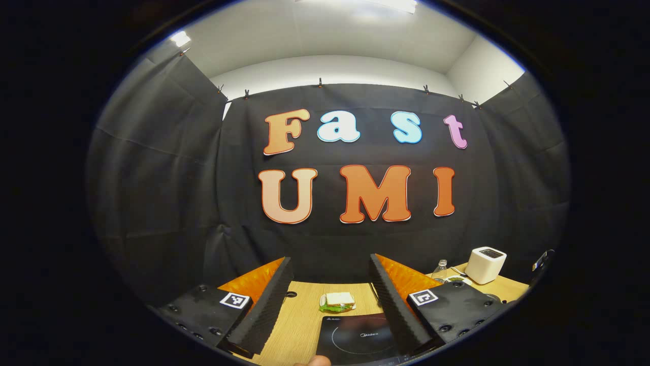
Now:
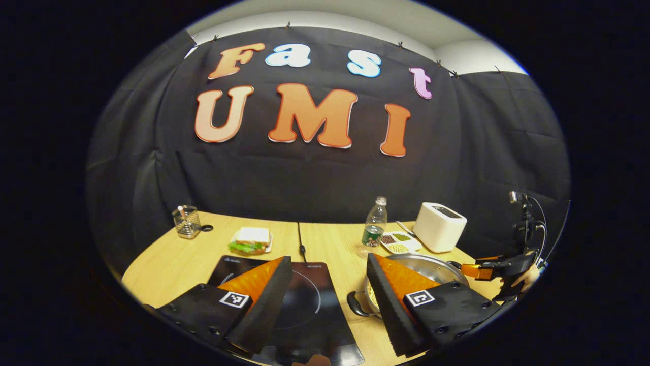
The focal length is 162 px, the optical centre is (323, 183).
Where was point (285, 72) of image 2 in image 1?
[341, 149]
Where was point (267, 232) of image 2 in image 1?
[349, 295]
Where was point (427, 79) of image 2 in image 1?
[460, 125]
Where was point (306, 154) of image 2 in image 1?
[374, 230]
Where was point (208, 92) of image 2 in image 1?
[269, 171]
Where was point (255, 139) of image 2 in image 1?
[326, 220]
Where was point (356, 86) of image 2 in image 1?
[406, 156]
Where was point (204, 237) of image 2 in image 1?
[291, 301]
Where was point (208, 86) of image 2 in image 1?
[266, 163]
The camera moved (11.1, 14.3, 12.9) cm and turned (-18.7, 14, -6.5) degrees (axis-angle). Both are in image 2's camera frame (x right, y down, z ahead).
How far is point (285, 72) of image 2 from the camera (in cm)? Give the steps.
In image 1: (341, 149)
Lens distortion: too large to triangulate
Depth ~ 53.6 cm
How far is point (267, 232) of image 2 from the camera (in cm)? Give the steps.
In image 1: (349, 295)
Lens distortion: too large to triangulate
Depth ~ 48.6 cm
